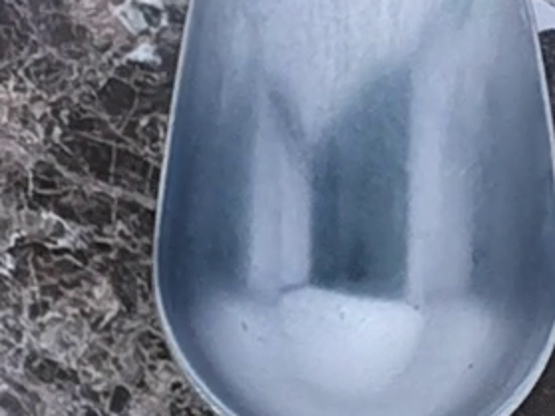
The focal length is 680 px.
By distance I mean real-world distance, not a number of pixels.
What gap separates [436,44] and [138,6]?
69mm

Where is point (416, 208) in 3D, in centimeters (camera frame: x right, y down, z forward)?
(2.4, 0.0, 11.4)

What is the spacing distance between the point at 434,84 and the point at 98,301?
3.10 inches

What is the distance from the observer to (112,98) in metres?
0.14

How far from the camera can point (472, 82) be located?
4.40 inches

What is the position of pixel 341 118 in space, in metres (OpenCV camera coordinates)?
(0.011, -0.016, 0.117)

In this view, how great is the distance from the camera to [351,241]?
0.12 meters

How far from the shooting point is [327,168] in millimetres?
117

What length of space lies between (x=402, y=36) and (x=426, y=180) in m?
0.03

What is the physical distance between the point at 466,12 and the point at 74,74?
0.275 feet

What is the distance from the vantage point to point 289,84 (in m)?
0.12

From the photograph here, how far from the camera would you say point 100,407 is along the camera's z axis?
0.13 metres

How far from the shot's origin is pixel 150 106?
143mm

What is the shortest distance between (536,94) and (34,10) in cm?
11.0

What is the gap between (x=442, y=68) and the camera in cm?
11.4

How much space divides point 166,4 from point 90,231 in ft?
0.17

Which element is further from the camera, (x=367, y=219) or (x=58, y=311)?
(x=58, y=311)

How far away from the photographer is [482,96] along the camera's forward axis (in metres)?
0.11

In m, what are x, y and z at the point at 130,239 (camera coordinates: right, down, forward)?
(-0.030, 0.007, 0.138)

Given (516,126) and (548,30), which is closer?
(516,126)
